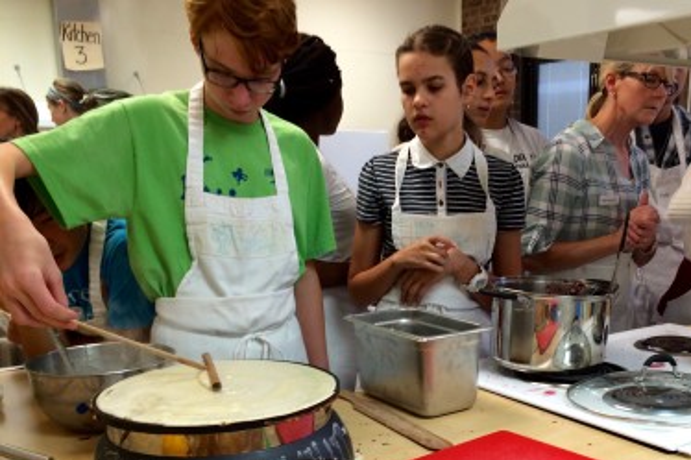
Along the camera's viewing axis, the stainless steel mixing bowl @ x=84, y=379 is 1.90 m out.
